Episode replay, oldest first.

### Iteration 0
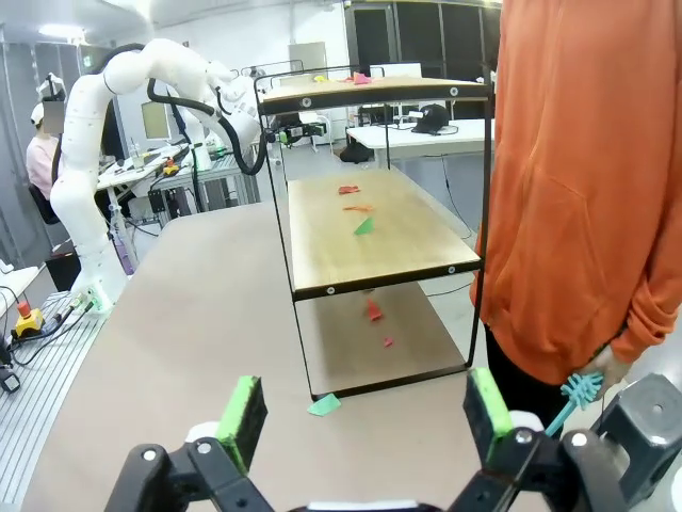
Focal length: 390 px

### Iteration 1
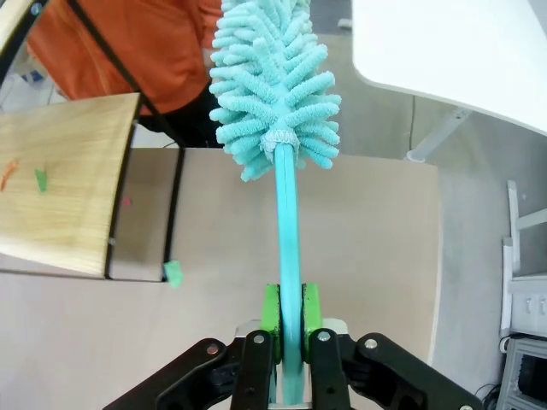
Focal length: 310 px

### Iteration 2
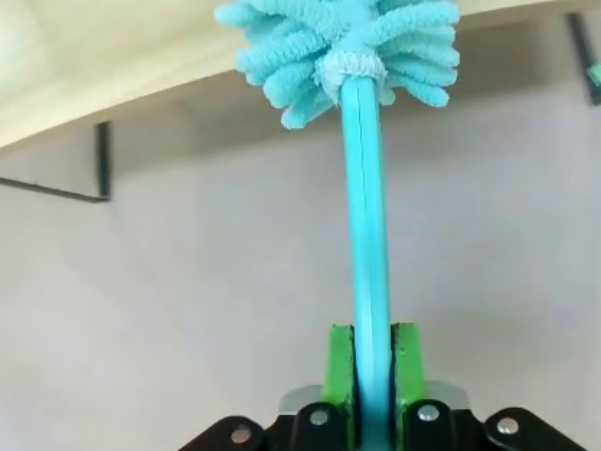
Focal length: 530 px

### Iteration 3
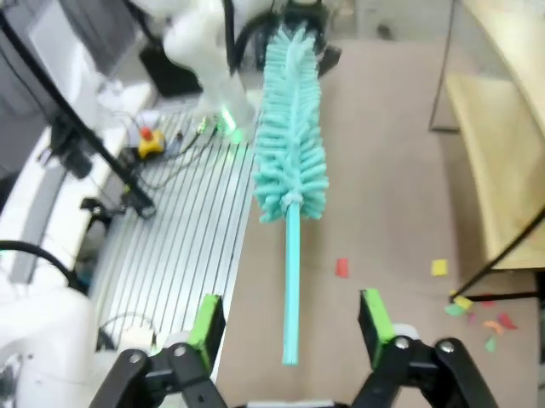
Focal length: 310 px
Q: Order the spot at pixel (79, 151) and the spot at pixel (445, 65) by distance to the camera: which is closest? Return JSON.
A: {"estimate": "spot at pixel (445, 65)"}
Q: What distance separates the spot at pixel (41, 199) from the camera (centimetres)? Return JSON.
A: {"estimate_cm": 92.0}
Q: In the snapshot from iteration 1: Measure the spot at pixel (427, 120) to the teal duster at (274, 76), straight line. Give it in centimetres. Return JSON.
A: {"estimate_cm": 139.6}
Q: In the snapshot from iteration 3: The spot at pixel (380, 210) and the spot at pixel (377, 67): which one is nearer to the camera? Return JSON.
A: {"estimate": "spot at pixel (380, 210)"}
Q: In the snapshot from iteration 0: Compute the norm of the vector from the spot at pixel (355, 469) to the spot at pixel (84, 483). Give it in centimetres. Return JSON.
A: {"estimate_cm": 34.8}
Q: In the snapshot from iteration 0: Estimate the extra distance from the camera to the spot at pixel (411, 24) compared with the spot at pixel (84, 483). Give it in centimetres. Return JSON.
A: {"estimate_cm": 281.3}
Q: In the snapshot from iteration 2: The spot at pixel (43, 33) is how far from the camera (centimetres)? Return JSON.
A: {"estimate_cm": 29.1}
